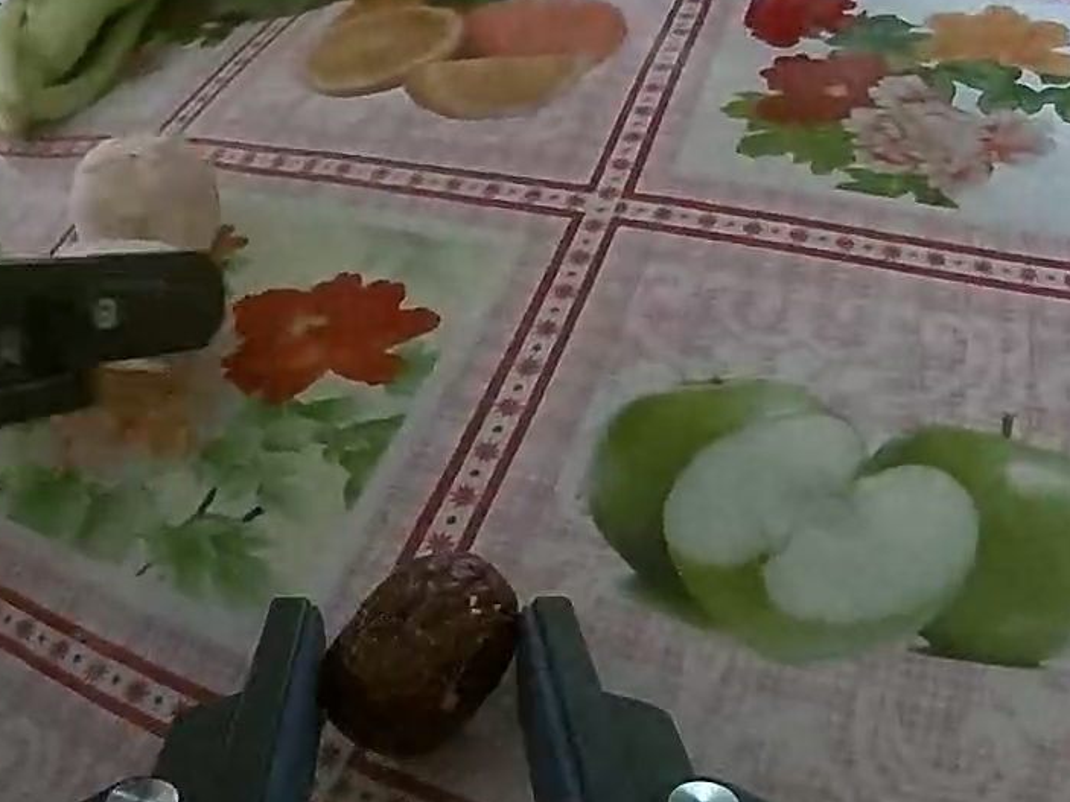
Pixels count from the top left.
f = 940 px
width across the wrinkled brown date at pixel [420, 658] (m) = 0.020
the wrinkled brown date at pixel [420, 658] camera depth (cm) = 11.0
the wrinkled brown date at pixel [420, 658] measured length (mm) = 29
